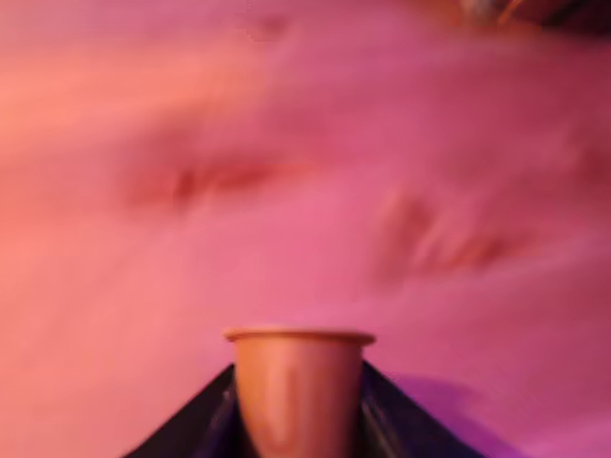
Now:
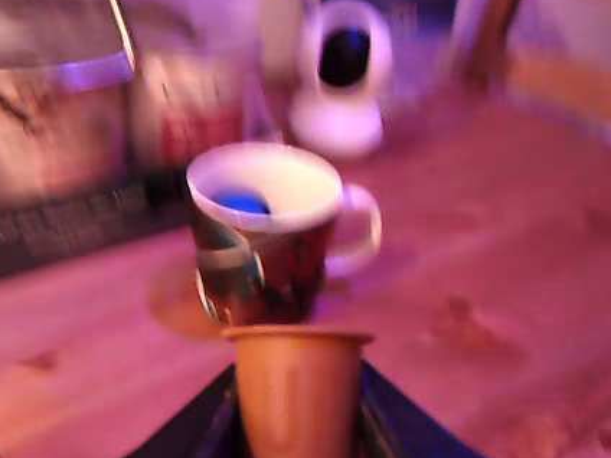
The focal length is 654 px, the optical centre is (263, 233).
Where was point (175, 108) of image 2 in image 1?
out of view
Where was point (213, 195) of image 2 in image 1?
out of view
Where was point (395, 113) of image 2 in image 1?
out of view
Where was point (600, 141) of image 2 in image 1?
out of view
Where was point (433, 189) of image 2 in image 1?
out of view
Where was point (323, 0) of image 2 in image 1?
out of view
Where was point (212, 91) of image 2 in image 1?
out of view
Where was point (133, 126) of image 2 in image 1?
out of view
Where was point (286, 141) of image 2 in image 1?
out of view
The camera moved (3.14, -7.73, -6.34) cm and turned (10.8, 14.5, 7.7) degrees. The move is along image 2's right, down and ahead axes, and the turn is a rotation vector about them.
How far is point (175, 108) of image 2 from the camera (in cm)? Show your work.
Same point in image 1: out of view, so can't triangulate
Depth ≈ 37.9 cm
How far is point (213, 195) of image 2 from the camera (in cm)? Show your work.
Same point in image 1: out of view, so can't triangulate
Depth ≈ 34.1 cm
